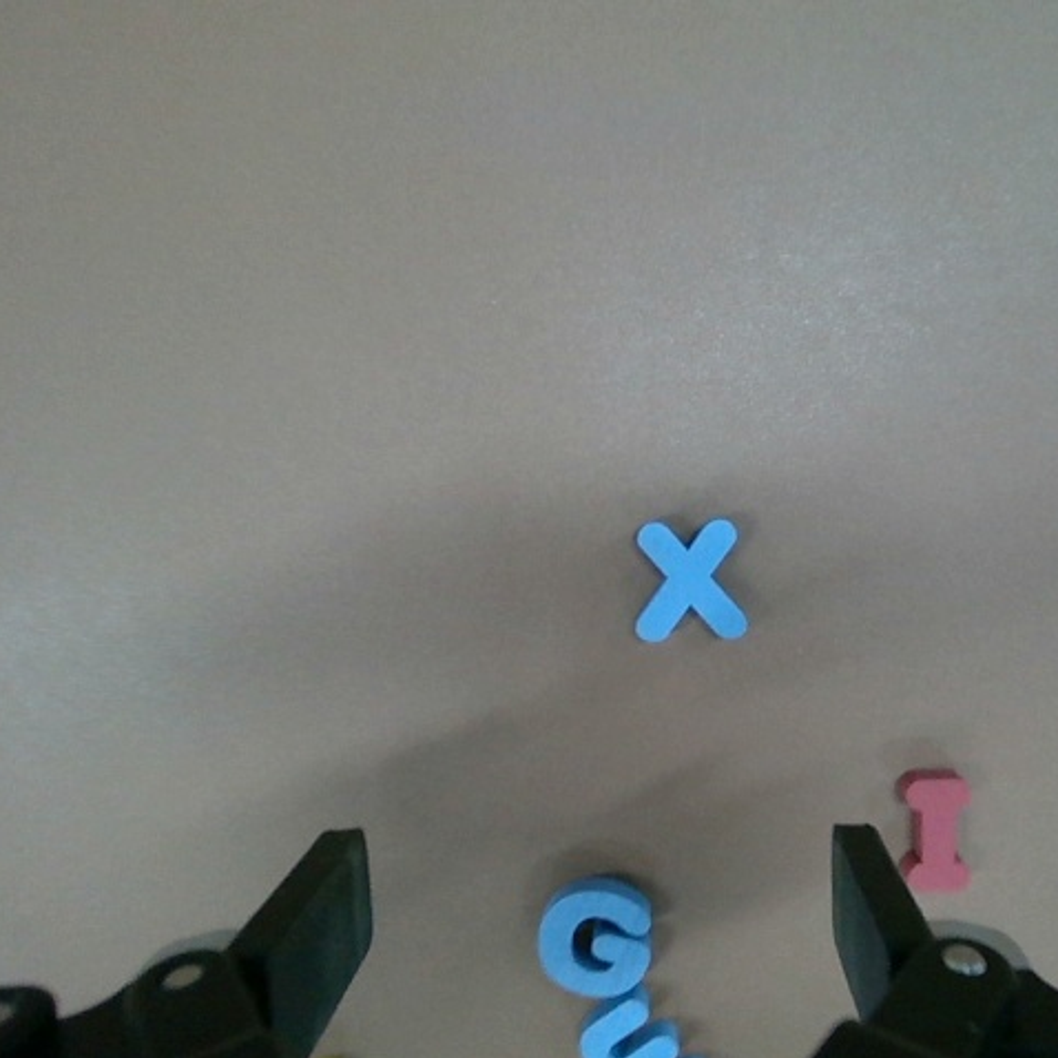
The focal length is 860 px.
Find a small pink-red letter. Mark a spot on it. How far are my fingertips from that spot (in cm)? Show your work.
Where the fingertips would meet: at (601, 846), depth ≈ 16.4 cm
Small pink-red letter: at (935, 795), depth ≈ 22.4 cm
Forward = object depth - fingertip depth = 22.4 - 16.4 = 6.0 cm
Right of the fingertips ≈ 8.4 cm
Down from the fingertips ≈ 0.9 cm
Total distance = sqrt(forward^2 + right^2 + down^2) = sqrt(6.0^2 + 8.4^2 + 0.9^2) = 10.4 cm
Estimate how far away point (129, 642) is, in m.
0.236
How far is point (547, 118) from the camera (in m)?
0.217
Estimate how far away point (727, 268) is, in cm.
22.0
